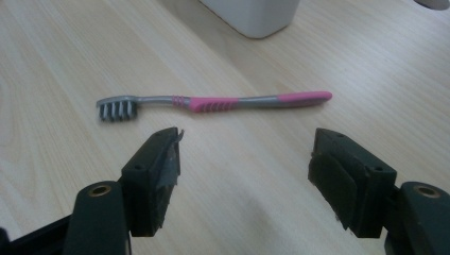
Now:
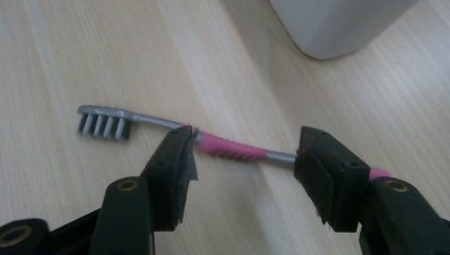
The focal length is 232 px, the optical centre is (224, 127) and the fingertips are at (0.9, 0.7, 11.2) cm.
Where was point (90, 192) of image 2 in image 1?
[117, 158]
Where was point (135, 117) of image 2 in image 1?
[139, 99]
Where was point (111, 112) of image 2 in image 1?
[121, 99]
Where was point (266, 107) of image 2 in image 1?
[232, 76]
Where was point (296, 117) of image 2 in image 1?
[255, 77]
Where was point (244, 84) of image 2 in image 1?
[211, 65]
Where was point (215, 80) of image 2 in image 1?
[190, 67]
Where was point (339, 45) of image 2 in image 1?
[268, 22]
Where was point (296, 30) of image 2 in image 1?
[237, 22]
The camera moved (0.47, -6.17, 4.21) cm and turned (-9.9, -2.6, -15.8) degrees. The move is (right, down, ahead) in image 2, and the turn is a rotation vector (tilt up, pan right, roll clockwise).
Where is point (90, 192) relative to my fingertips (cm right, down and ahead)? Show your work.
Match in image 1: (117, 158)
Lens distortion: small
With the camera's turn undone = (117, 158) rotated by (9.9, 2.6, 15.8) degrees = (130, 90)
Disparity in y = 90 − 192 = -102 px
Pixels from centre = 90 − 127 = -37 px
Depth = (focal length × move down − pixels from centre × move ahead) ÷ disparity = (232 × (-6.17) − (-37) × 4.21) ÷ (-102) = (-1431.44 − (-155.77)) ÷ (-102) = -1275.67 ÷ (-102) = 12.5 cm
Right of the camera = (x − centre x) × depth ÷ focal length = (90 − 224) × 12.5 ÷ 232 = -7.2 cm
Down from the camera = (y − centre y) × depth ÷ focal length = (192 − 127) × 12.5 ÷ 232 = 3.5 cm
From the fingertips = (right, down, depth) − fingertips = (-7.2, 3.5, 12.5) − (0.9, 0.7, 11.2) = (-8.1, 2.8, 1.3) cm
Would closing now pinch that exact spot? no
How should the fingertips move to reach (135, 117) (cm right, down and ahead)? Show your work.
Match in image 1: (139, 99)
Lens distortion: small
With the camera's turn undone = (139, 99) rotated by (9.9, 2.6, 15.8) degrees = (164, 37)
Disparity in y = 37 − 117 = -80 px
Pixels from centre = 37 − 127 = -90 px
Depth = (focal length × move down − pixels from centre × move ahead) ÷ disparity = (232 × (-6.17) − (-90) × 4.21) ÷ (-80) = (-1431.44 − (-378.9)) ÷ (-80) = -1052.54 ÷ (-80) = 13.2 cm
Right of the camera = (x − centre x) × depth ÷ focal length = (135 − 224) × 13.2 ÷ 232 = -5.1 cm
Down from the camera = (y − centre y) × depth ÷ focal length = (117 − 127) × 13.2 ÷ 232 = -0.6 cm
From the fingertips = (right, down, depth) − fingertips = (-5.1, -0.6, 13.2) − (0.9, 0.7, 11.2) = (-6.0, -1.3, 2.0) cm
Would closing now pinch that exact spot? no
